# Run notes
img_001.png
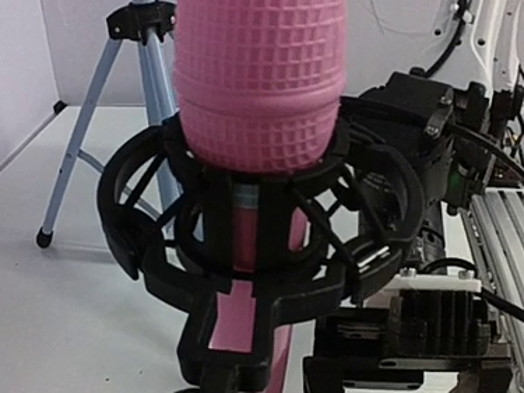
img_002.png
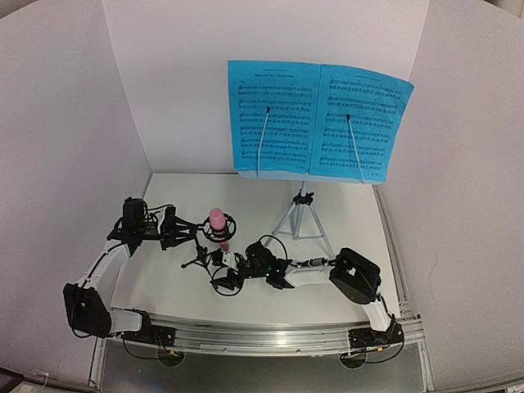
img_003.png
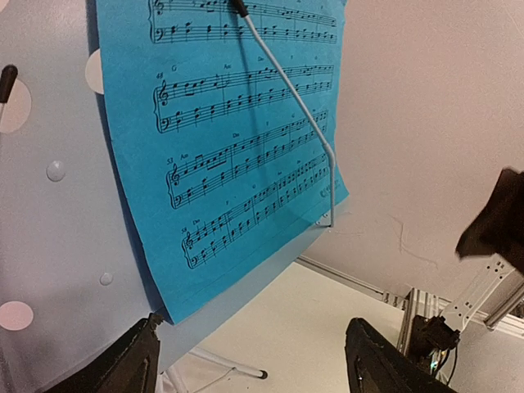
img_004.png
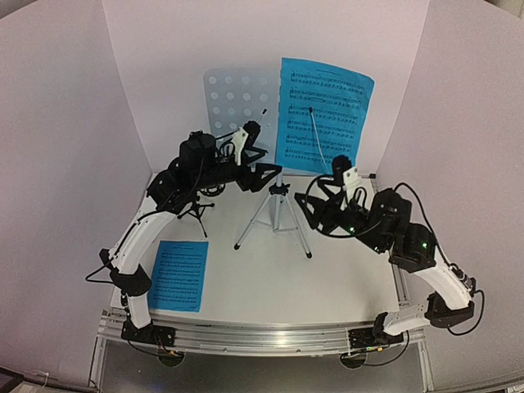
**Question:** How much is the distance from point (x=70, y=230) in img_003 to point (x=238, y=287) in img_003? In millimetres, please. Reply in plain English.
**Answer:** Roughly 120 millimetres.

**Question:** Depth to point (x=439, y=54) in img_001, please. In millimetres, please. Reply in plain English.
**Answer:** That's 324 millimetres.

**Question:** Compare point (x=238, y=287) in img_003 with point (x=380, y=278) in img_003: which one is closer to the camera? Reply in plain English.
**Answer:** The closer one is point (x=238, y=287) in img_003.

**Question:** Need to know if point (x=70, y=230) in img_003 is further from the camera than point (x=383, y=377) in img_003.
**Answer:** yes

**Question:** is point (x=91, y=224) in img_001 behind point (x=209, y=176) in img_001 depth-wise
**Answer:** yes

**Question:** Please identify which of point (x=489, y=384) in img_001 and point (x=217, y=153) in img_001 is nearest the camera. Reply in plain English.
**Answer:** Point (x=217, y=153) in img_001, I think.

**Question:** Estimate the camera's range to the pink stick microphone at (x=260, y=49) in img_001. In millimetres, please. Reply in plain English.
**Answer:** Somewhere near 95 millimetres.

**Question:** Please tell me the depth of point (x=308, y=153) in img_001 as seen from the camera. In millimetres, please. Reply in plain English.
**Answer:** It's roughly 113 millimetres from the lens.

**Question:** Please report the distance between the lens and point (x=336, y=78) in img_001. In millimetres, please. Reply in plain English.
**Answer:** Looks like 108 millimetres.

